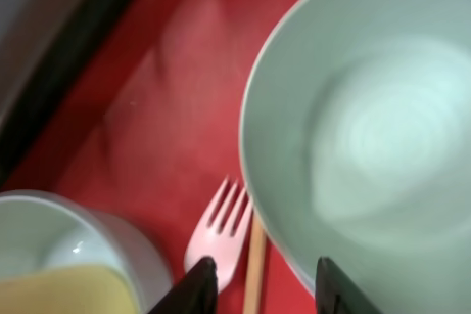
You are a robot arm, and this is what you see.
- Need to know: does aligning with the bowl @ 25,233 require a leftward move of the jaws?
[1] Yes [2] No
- 1
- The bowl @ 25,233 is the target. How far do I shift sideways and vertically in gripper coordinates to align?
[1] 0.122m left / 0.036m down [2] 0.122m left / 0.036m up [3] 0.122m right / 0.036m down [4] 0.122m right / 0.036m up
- 1
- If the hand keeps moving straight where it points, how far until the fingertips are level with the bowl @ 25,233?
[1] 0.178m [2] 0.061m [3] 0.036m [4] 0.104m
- 2
